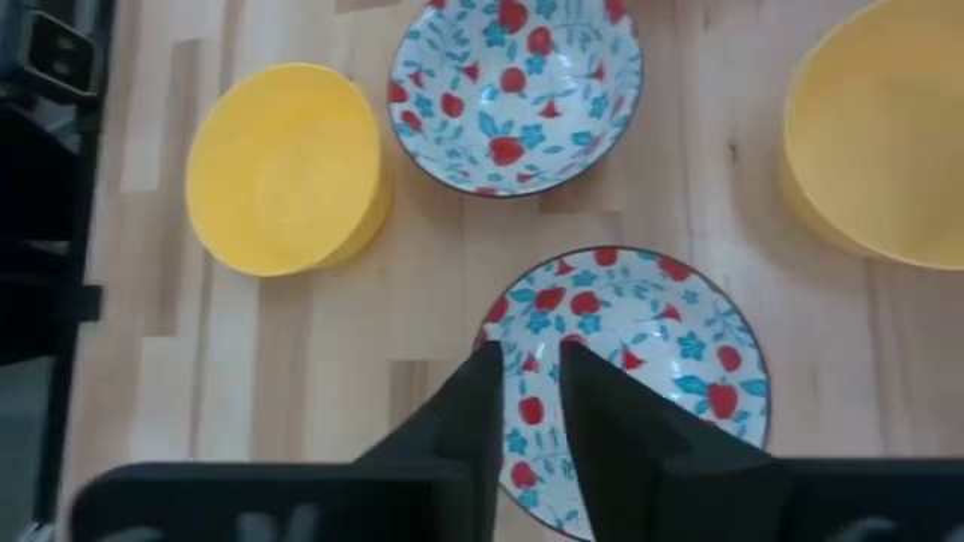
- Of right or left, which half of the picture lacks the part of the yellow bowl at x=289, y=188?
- Right.
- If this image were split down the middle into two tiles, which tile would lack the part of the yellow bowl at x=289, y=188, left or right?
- Right.
